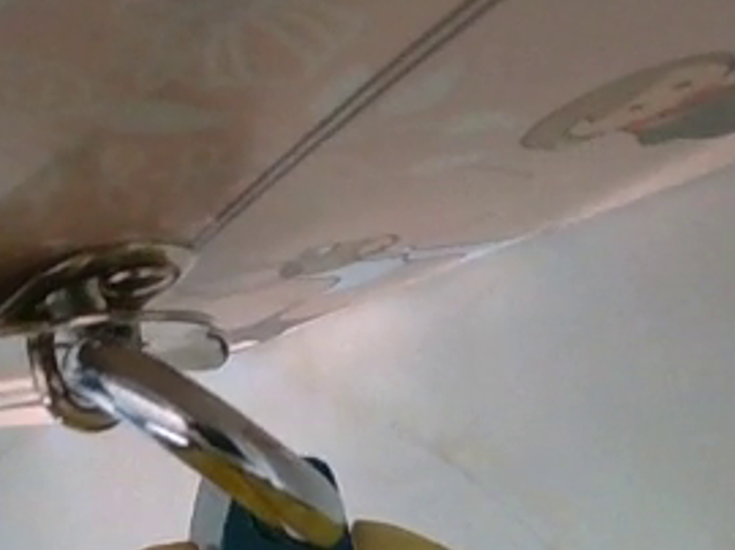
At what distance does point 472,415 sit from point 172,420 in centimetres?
4.9

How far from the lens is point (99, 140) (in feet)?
0.20

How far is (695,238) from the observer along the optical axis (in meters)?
0.10

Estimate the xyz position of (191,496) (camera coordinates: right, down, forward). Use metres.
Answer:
(-0.026, 0.033, 0.158)

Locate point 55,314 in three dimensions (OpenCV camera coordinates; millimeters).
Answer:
(-24, 3, 81)

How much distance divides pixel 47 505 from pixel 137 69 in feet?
0.49

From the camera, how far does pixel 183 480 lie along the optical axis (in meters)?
0.16

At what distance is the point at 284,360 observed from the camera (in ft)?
0.47

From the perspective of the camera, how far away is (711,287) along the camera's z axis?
10.1cm

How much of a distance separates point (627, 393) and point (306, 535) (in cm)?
4.0

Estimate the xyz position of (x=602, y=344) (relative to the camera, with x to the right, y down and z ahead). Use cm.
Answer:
(2.3, 0.7, 10.8)

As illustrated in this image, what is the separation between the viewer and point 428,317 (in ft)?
0.41

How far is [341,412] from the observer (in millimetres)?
135

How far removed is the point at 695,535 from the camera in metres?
0.10

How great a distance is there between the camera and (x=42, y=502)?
190mm
